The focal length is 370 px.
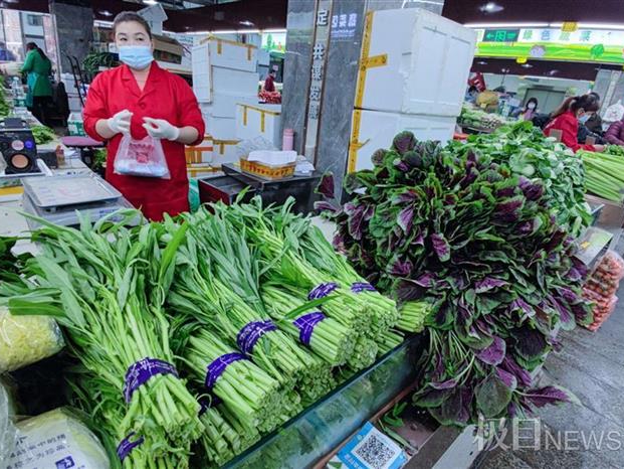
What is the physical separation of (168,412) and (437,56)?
153 inches

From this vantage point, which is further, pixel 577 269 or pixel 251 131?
pixel 251 131

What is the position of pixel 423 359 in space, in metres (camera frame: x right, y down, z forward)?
(0.36, 0.41, 1.21)

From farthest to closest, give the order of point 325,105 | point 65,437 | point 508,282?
point 325,105, point 508,282, point 65,437

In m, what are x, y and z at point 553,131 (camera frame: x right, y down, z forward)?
(2.56, -1.09, 3.93)

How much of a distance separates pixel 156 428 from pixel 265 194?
9.94 feet

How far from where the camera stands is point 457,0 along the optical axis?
6575 mm

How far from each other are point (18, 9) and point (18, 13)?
1003 centimetres

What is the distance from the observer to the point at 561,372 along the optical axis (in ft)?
9.52

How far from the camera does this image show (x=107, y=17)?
45.2 ft

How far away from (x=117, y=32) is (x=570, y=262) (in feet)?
8.31

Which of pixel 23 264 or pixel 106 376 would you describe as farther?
pixel 23 264

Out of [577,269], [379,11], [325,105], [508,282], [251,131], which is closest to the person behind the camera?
[508,282]

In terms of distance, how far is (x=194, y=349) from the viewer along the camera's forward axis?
2.59 ft

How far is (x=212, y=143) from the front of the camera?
17.8 feet

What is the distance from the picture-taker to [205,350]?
0.78 metres

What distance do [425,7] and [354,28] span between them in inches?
29.3

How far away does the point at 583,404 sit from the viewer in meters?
2.61

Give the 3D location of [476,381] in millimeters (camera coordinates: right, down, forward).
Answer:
(517, 462, 1164)

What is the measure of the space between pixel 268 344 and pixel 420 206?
0.69 metres

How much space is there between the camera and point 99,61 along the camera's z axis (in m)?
7.96

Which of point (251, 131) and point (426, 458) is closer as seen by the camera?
point (426, 458)

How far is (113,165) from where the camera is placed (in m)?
2.34
